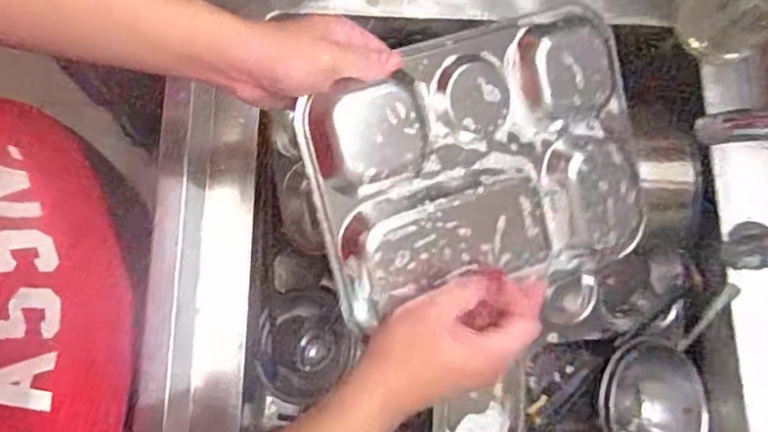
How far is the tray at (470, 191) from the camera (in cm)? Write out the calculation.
Opposite edges: (313, 209), (631, 127)
Actual size ≈ 26.8 cm
Size in pixels = √((631 - 313)² + (209 - 127)²) = 328 px
Focal length ≈ 630 px
Depth = focal length × actual size / size in pixels = 630 × 26.8 / 328 = 51.5 cm
